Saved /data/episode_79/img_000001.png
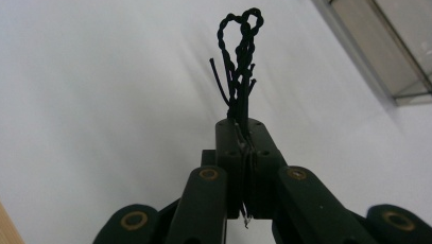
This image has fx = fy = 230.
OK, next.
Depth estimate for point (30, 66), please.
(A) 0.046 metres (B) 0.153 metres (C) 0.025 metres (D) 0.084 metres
(B)
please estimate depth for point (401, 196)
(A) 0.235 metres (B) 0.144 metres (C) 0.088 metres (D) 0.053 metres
(B)
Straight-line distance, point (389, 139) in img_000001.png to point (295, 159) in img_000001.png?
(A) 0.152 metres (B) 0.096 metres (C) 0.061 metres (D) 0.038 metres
(C)
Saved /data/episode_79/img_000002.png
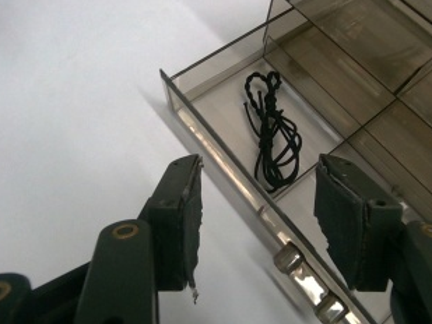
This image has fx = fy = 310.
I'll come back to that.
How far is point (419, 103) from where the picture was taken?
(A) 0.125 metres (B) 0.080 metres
(A)
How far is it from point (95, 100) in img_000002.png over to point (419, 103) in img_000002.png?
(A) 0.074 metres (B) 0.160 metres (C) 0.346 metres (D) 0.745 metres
(B)
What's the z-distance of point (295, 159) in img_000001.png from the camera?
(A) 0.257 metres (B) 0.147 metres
(B)
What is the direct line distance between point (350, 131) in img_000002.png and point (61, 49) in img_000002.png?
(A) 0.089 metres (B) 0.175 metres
(B)
